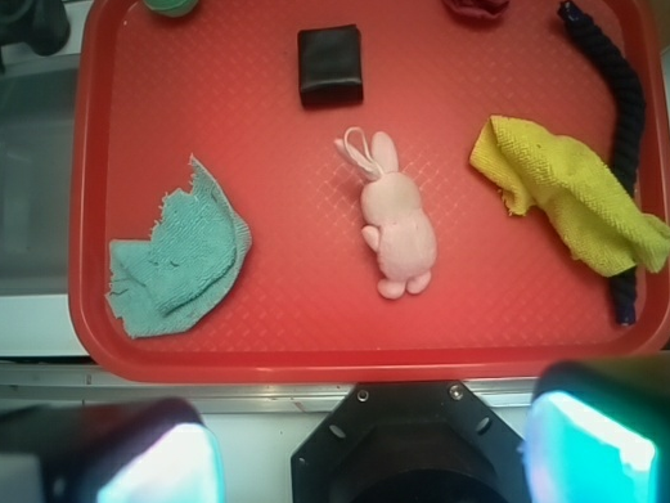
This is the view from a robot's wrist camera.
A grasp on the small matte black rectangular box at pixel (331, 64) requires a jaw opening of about 4.0 cm.
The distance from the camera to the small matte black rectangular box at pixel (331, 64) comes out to 27.0 cm.
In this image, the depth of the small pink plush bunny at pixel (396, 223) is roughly 24.9 cm.
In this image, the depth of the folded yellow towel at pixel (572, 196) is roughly 24.6 cm.
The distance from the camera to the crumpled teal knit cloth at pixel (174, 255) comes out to 27.0 cm.
